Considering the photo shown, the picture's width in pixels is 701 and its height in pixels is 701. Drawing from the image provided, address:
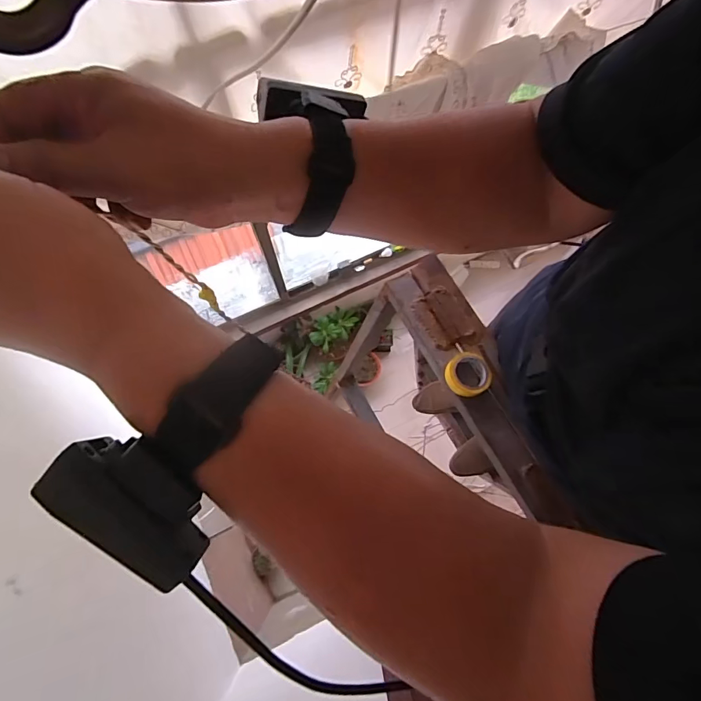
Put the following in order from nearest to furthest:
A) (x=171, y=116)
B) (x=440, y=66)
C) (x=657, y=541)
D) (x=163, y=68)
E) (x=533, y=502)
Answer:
(x=171, y=116) < (x=657, y=541) < (x=533, y=502) < (x=163, y=68) < (x=440, y=66)

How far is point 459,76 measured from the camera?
1.23 metres

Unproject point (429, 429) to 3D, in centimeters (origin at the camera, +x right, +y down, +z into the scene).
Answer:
(52.2, 51.8, 274.7)

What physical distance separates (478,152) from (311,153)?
0.12m

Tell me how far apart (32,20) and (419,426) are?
272.6 cm

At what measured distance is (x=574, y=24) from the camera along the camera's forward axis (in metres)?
1.27

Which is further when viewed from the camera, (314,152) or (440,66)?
(440,66)

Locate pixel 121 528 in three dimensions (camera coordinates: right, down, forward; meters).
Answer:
(-0.090, 0.070, 0.164)

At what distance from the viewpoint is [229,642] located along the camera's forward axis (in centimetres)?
162.8

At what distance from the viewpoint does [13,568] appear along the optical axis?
89.4 cm

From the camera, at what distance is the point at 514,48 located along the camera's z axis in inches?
49.13

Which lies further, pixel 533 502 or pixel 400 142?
pixel 533 502

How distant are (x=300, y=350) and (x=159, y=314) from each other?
8.224ft

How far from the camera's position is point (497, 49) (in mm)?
1240

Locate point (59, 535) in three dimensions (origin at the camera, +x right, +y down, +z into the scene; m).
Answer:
(-0.687, 0.438, 0.984)

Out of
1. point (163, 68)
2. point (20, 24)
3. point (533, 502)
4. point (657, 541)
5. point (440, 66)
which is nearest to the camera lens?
point (20, 24)

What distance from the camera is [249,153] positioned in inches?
8.99

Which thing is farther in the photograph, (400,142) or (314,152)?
(400,142)

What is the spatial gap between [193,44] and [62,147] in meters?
0.94

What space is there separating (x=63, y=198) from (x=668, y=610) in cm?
33.7

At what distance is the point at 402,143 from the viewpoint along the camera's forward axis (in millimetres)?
269

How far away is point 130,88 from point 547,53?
1.48 m

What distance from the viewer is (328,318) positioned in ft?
7.96
